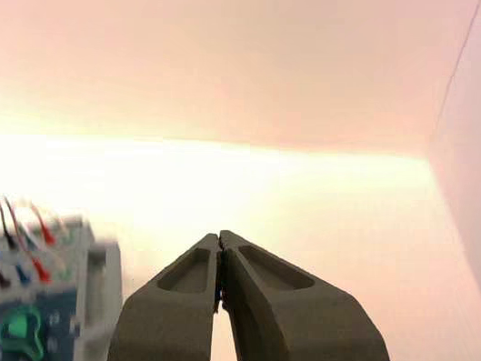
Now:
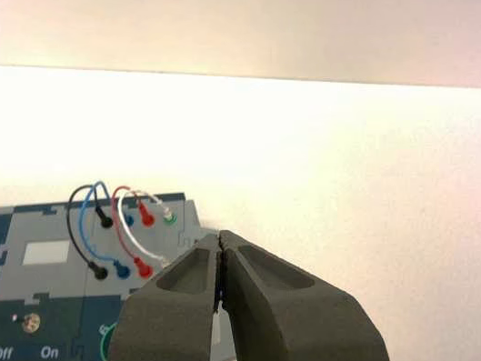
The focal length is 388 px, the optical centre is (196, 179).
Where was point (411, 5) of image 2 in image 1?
[340, 88]
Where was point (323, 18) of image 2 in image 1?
[275, 98]
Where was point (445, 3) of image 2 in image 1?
[365, 87]
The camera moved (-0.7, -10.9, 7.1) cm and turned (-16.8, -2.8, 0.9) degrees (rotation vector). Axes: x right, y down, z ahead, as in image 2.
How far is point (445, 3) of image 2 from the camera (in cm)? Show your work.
In image 1: (365, 87)
Lens distortion: small
With the camera's turn undone = (365, 87) rotated by (16.8, 2.8, -0.9) degrees = (409, -54)
Disparity in y = -54 - 3 = -57 px
Pixels from centre = -54 - 179 = -233 px
Depth = (focal length * move down - pixels from centre * move ahead) / disparity = (388 * (-10.9) - (-233) * 7.1) / (-57) = (-4229.2 - (-1654.3)) / (-57) = -2574.9 / (-57) = 45.2 cm
